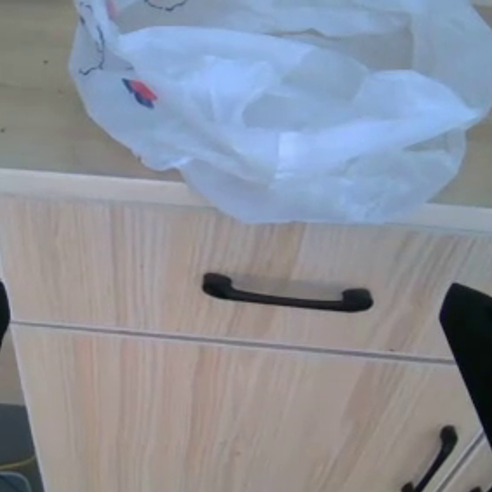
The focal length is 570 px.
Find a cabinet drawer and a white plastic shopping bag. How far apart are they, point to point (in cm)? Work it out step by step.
Cabinet drawer: pixel (153, 259), depth ≈ 42.1 cm
White plastic shopping bag: pixel (291, 87), depth ≈ 30.3 cm
Difference in the image plane ≈ 11.3 cm
Depth difference = 42.1 - 30.3 = 11.8 cm
Total distance = √(difference in the image plane² + depth difference²) = √(11.3² + 11.8²) = 16.3 cm
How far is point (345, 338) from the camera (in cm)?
46.6
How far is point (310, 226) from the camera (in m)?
0.391
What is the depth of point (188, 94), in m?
0.307
